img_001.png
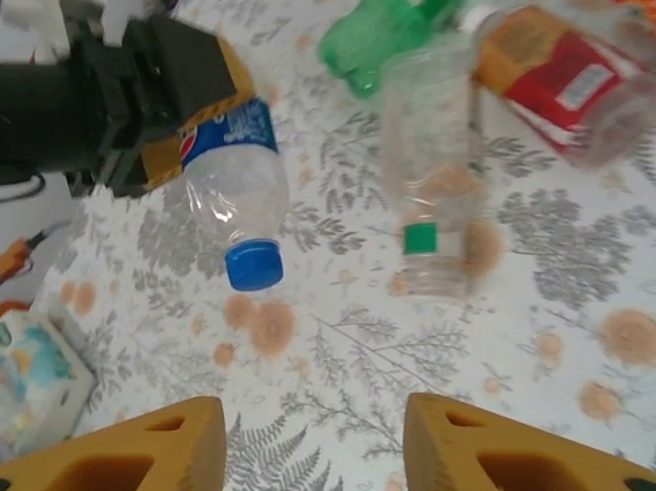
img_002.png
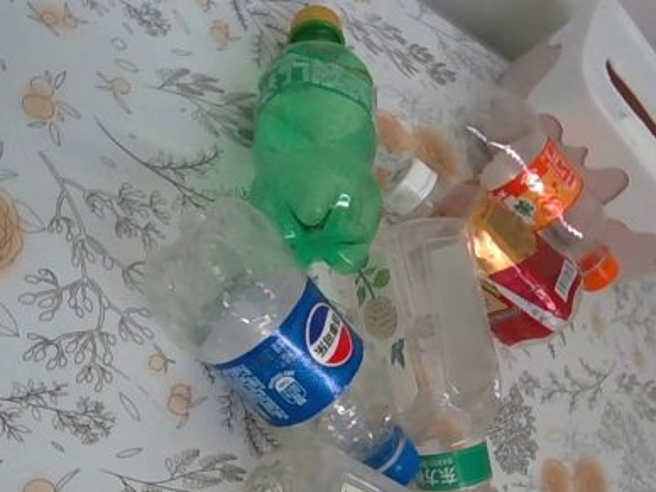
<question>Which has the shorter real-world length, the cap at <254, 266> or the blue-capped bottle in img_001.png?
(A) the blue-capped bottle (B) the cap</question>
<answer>B</answer>
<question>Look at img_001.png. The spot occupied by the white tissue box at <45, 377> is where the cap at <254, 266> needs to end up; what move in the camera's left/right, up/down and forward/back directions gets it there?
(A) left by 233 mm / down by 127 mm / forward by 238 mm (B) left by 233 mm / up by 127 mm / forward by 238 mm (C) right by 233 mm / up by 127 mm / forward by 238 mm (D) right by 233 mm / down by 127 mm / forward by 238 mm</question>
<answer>A</answer>
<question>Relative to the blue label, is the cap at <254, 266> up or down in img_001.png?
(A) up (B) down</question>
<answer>B</answer>
